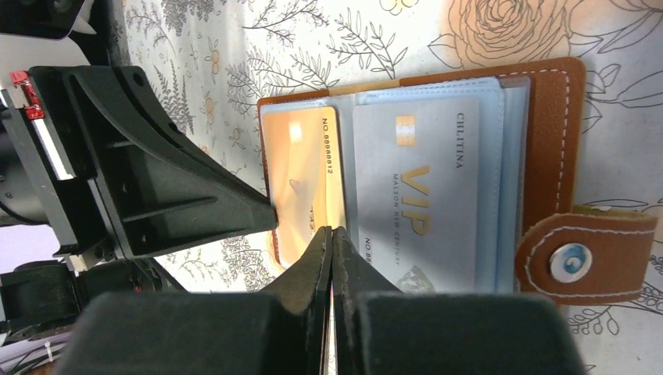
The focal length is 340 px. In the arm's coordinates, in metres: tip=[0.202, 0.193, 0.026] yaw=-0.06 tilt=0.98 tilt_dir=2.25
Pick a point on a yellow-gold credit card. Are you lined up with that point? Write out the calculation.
Yellow-gold credit card: pixel (300, 132)
Where the gripper would land, going straight down: (366, 221)
Offset right in the image ≈ -0.028 m
Offset up in the image ≈ 0.042 m
Image right, in the arm's axes = (cos(yaw), sin(yaw)) = (cos(-0.06), sin(-0.06)) = (0.998, -0.060)
Image up, in the arm's axes = (-sin(yaw), cos(yaw)) = (0.060, 0.998)
Move = offset right × image right + offset up × image up = -0.028 × (0.998, -0.060) + 0.042 × (0.060, 0.998) = (-0.025, 0.044) m
Goal = tip + move = (0.202, 0.193) + (-0.025, 0.044) = (0.177, 0.237) m
Distance to move = √((-0.025)² + 0.044²) = 0.051 m
Lined up (within 0.02 m)? 0.051 ≥ 0.02, so no
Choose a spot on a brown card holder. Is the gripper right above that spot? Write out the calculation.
Brown card holder: pixel (615, 233)
Where the gripper would land, going straight down: (366, 221)
Offset right in the image ≈ 0.094 m
Offset up in the image ≈ 0.019 m (measured in the arm's xy plane; from this camera angle, the point appears below the landing spot)
Image right, in the arm's axes = (cos(yaw), sin(yaw)) = (cos(-0.06), sin(-0.06)) = (0.998, -0.060)
Image up, in the arm's axes = (-sin(yaw), cos(yaw)) = (0.060, 0.998)
Move = offset right × image right + offset up × image up = 0.094 × (0.998, -0.060) + 0.019 × (0.060, 0.998) = (0.095, 0.013) m
Goal = tip + move = (0.202, 0.193) + (0.095, 0.013) = (0.297, 0.206) m
Distance to move = √(0.095² + 0.013²) = 0.096 m
Lined up (within 0.02 m)? 0.096 ≥ 0.02, so no
